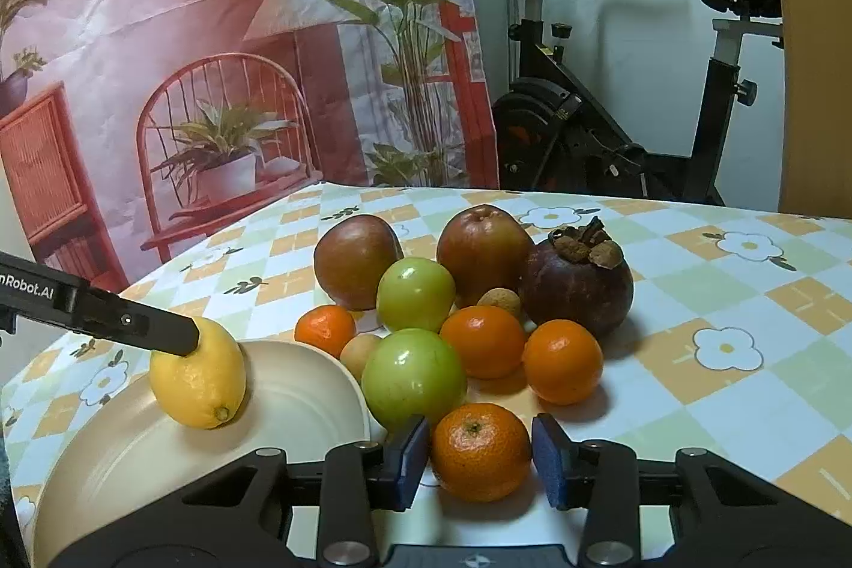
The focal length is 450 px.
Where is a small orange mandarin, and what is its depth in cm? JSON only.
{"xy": [480, 452], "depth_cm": 12.8}
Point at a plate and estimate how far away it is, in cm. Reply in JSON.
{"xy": [288, 398], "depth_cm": 21.3}
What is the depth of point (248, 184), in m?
0.85
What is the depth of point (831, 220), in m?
0.34
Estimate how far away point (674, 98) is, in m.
1.01
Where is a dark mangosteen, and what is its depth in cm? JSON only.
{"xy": [576, 284], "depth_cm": 20.4}
